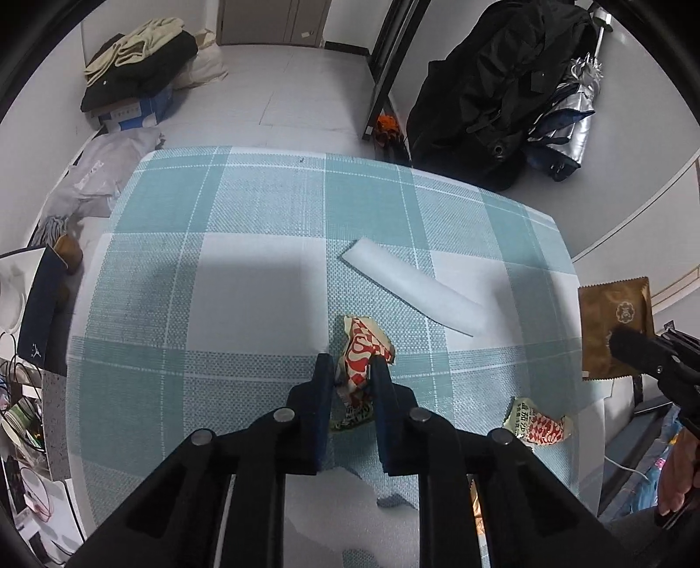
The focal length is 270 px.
### After turning the image a quarter turn counterclockwise, would the black coat sit above or below the crumpled red-and-white wrapper?
above

### Were this image turned on its side clockwise, would the black coat be shown above or below the crumpled red-and-white wrapper?
below

